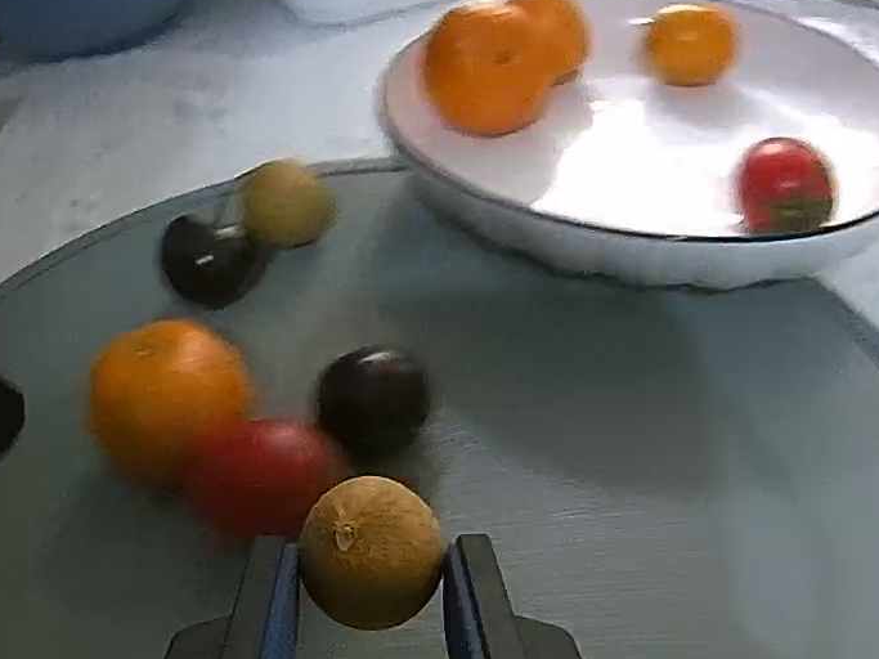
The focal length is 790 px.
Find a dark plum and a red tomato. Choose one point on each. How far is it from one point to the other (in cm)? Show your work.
Dark plum: pixel (373, 400), depth ≈ 16.6 cm
Red tomato: pixel (267, 475), depth ≈ 14.9 cm
Gap across the image ≈ 2.4 cm
Depth gap = 16.6 − 14.9 = 1.7 cm
Total distance = √(gap across the image² + depth gap²) = √(2.4² + 1.7²) = 2.9 cm
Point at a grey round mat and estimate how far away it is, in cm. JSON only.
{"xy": [699, 538], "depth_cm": 15.0}
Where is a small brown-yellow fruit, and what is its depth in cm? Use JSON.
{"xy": [370, 551], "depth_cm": 11.5}
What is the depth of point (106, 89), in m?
0.35
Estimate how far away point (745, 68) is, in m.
0.26
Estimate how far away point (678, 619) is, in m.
0.14
